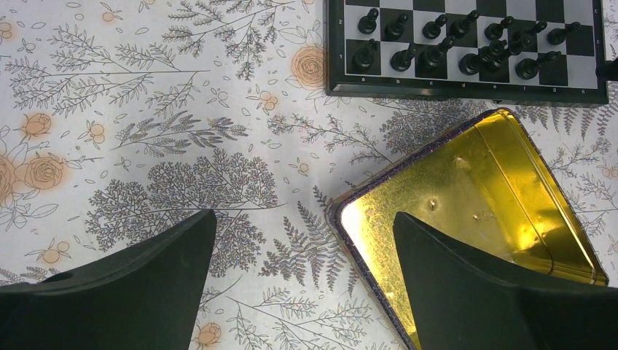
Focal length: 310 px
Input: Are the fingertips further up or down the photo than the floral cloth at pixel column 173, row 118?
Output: In the photo, the fingertips appear further down.
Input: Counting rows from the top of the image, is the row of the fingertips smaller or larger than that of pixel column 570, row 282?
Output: The row number is smaller for the fingertips.
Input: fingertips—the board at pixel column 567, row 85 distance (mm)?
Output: 313mm, roughly.
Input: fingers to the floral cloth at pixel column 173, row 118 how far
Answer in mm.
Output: Roughly 178mm.
